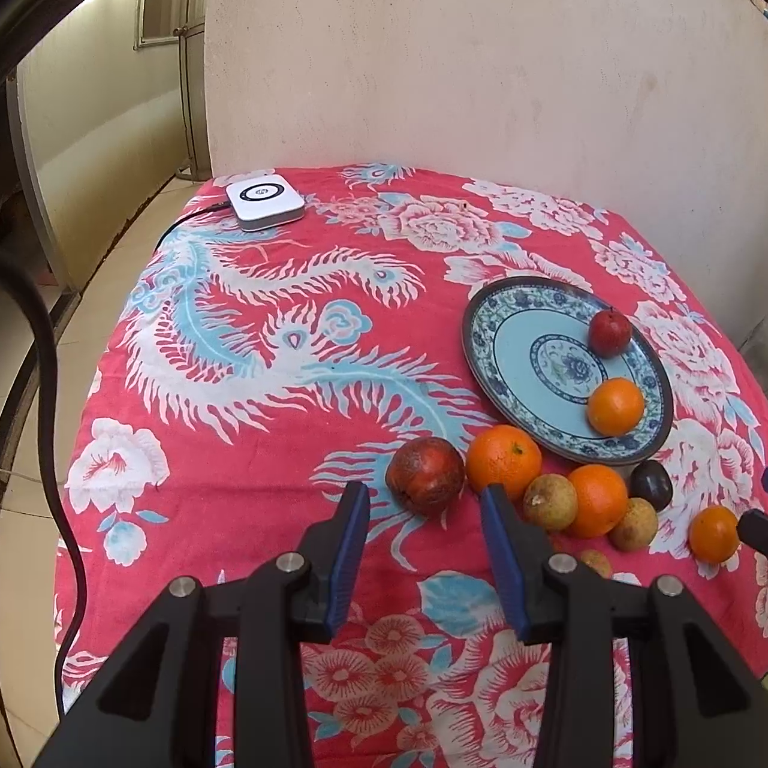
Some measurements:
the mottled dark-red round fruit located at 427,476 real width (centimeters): 3
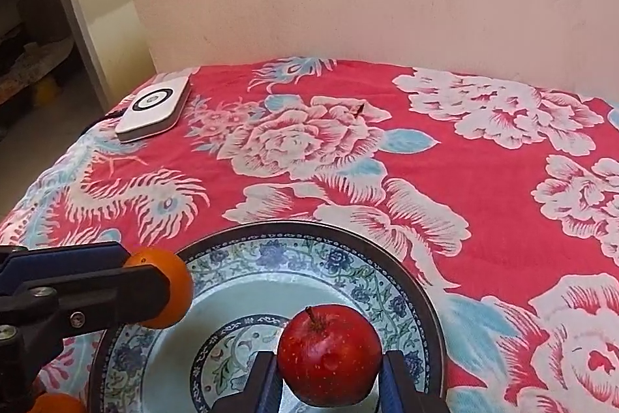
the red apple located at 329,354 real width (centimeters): 3
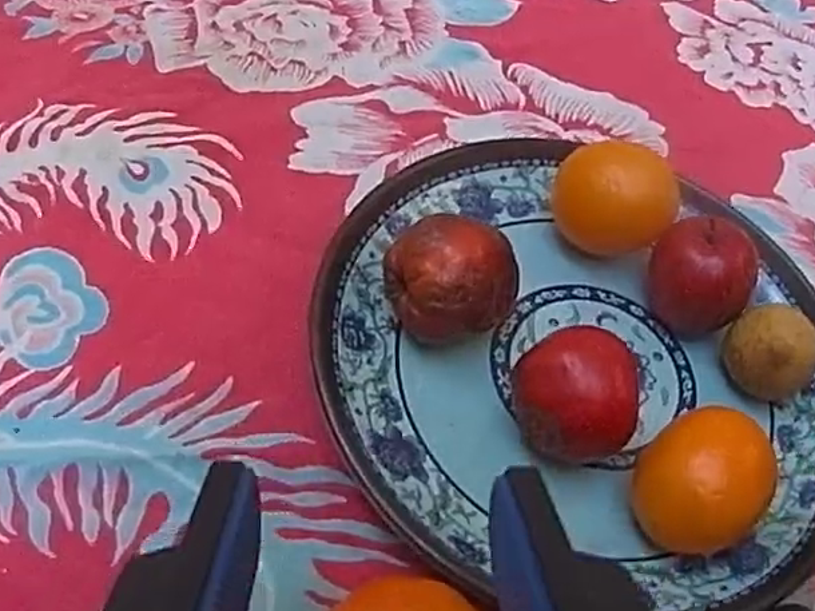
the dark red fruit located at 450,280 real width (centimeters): 3
